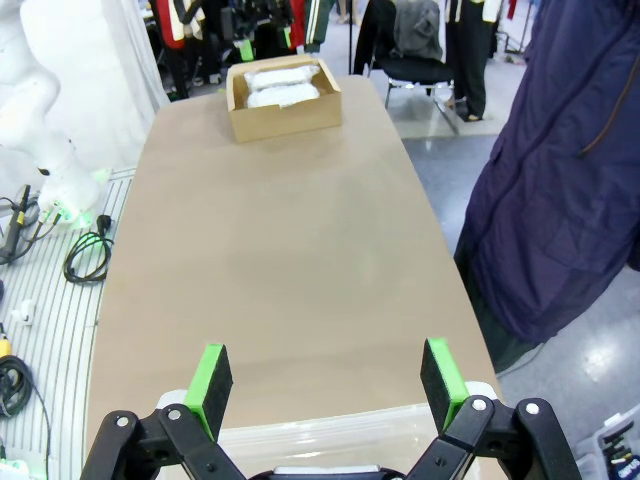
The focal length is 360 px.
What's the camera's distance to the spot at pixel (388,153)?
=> Approximately 729 millimetres.
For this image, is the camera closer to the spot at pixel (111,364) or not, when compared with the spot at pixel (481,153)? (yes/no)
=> Yes
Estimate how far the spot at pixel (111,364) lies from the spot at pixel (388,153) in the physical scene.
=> My estimate is 646 millimetres.
